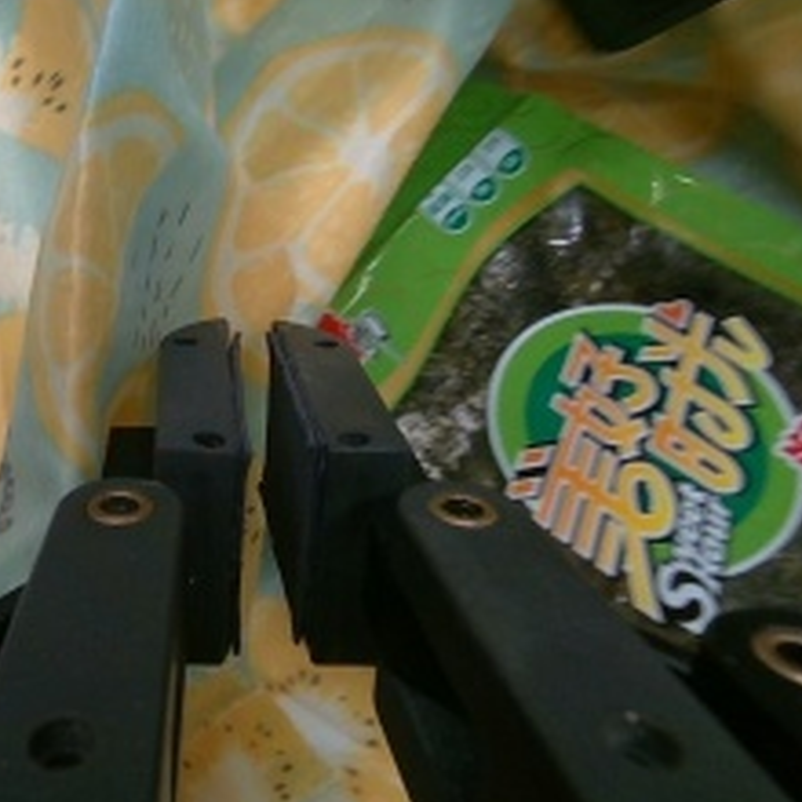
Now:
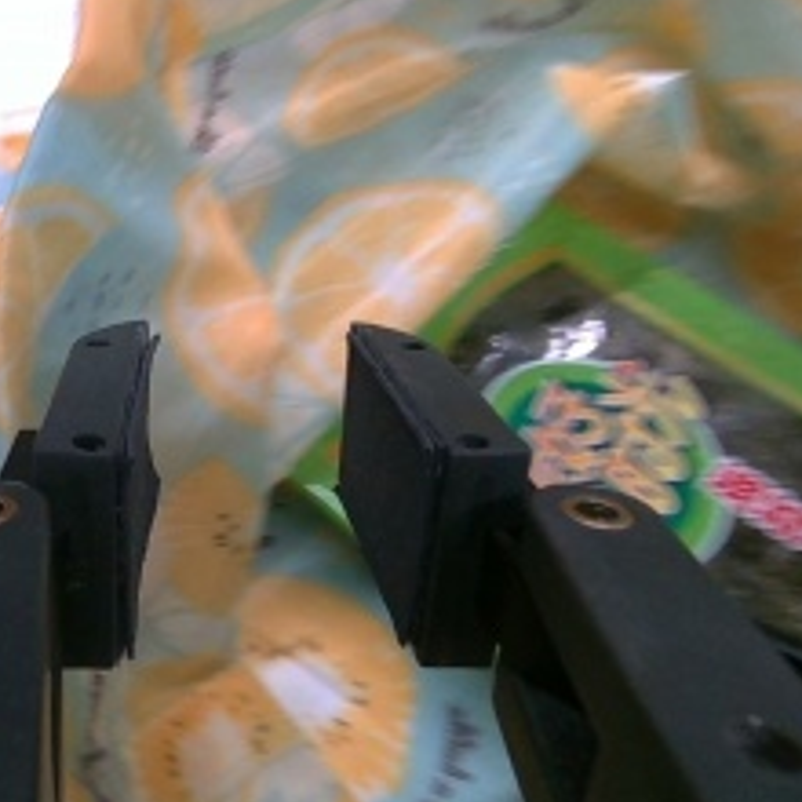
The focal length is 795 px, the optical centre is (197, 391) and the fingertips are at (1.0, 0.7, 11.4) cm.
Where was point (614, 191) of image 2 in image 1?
[641, 94]
